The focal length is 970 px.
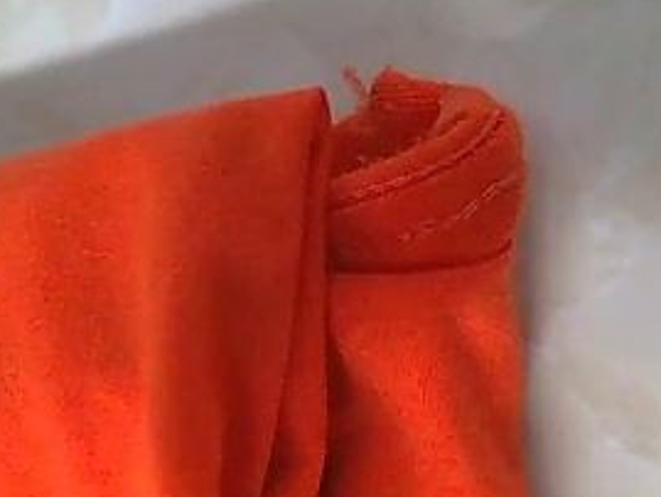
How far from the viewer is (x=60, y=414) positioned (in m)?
0.13

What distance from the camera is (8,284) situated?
140 millimetres

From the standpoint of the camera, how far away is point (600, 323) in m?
0.14

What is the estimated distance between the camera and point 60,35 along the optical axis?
18.3 cm

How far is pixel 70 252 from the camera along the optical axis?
13.7cm

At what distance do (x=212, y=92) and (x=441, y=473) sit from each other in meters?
0.08

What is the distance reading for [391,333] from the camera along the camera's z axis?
0.13 metres

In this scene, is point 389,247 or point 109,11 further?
point 109,11

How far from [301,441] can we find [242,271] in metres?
0.03

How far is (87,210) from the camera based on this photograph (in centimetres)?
13.7

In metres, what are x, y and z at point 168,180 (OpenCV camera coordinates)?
(-0.022, -0.009, 0.134)

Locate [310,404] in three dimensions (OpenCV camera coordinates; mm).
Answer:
(-3, 22, 134)

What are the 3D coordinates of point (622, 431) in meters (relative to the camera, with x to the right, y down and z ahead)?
(0.041, 0.026, 0.134)

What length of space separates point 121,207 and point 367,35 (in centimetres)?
4.8

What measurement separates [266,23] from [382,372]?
64mm

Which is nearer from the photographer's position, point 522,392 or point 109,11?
point 522,392

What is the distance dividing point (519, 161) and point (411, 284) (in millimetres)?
23

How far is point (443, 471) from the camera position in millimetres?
133

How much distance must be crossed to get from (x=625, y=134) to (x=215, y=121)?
2.26 inches

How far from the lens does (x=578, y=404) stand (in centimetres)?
13.7
